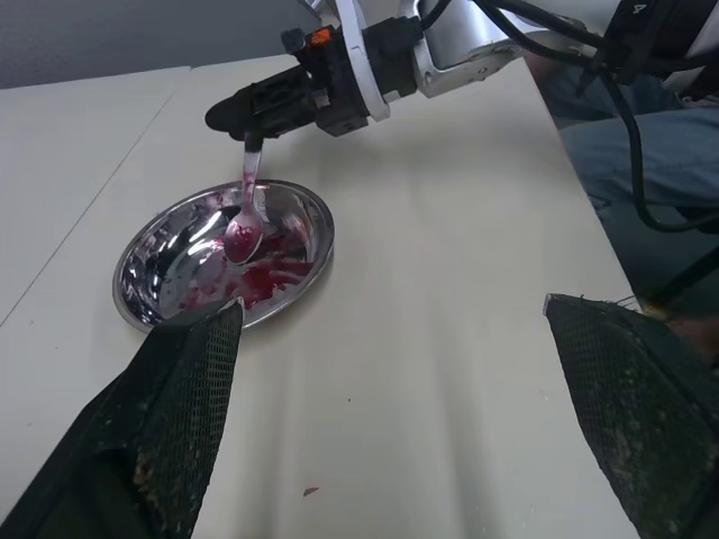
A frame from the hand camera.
The depth of the spoon at (244, 231) exceeds that of point (181, 514) by 23.0 cm.
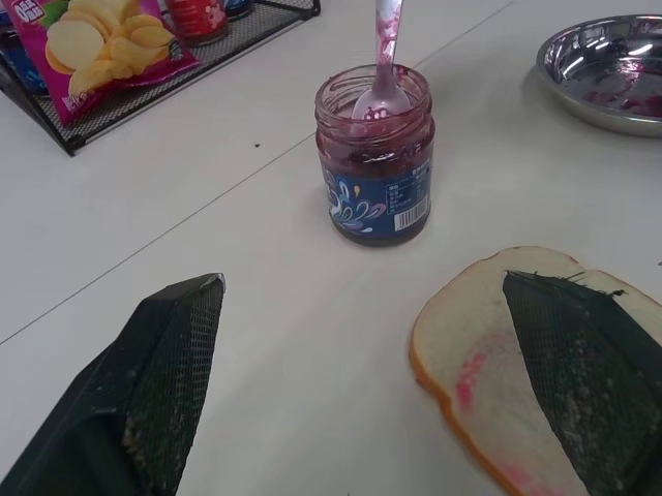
The depth of the steel bowl at (610, 67) exceeds that of the jar at (374, 155) by 10.9 cm.
